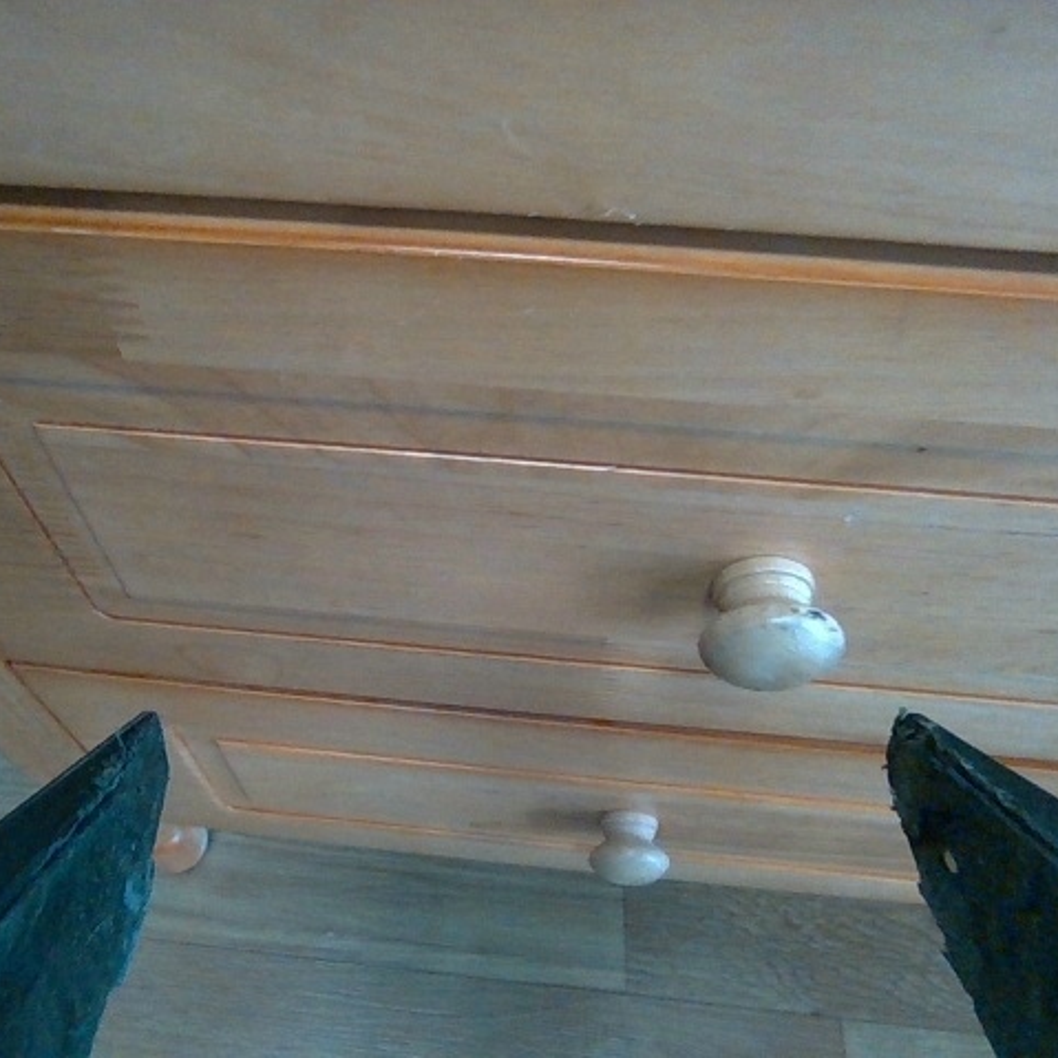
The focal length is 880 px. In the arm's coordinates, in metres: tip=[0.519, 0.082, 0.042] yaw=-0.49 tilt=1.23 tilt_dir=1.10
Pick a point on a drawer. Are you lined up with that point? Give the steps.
Drawer: pixel (396, 520)
Where the gripper would land if lowered straight down: below the image
Gap right in the image ~ -0.018 m
Gap up in the image ~ 0.061 m
Image right, in the arm's axes = (cos(yaw), sin(yaw)) = (cos(-0.49), sin(-0.49)) = (0.882, -0.471)
Image up, in the arm's axes = (-sin(yaw), cos(yaw)) = (0.471, 0.882)
Move = gap right * image right + gap up * image up = -0.018 * (0.882, -0.471) + 0.061 * (0.471, 0.882) = (0.013, 0.062) m
Goal = tip + move = (0.519, 0.082) + (0.013, 0.062) = (0.532, 0.144) m
Distance to move = sqrt(0.013**2 + 0.062**2) = 0.063 m
Lined up (within 0.02 m)? 0.063 >= 0.02, so no
